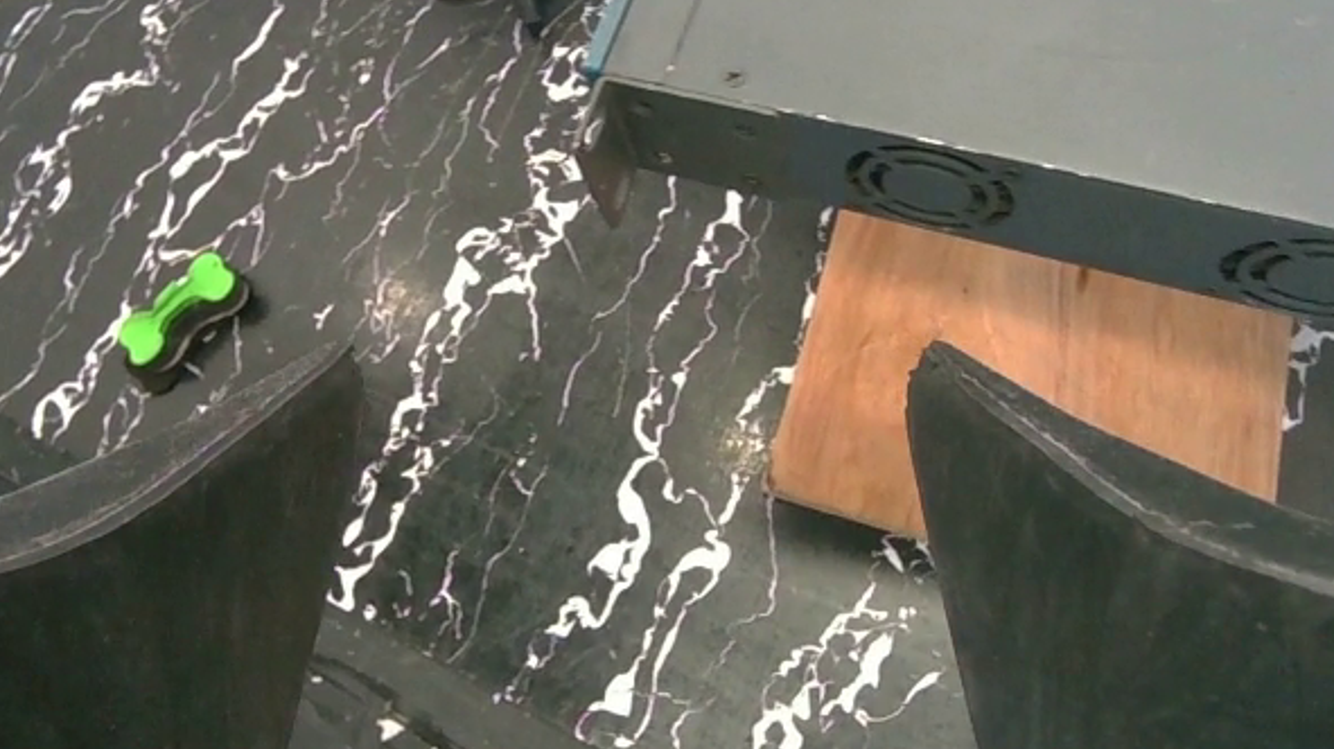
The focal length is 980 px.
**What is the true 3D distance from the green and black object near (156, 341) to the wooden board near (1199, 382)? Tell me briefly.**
55.2 cm

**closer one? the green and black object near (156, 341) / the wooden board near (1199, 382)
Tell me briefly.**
The wooden board, I think.

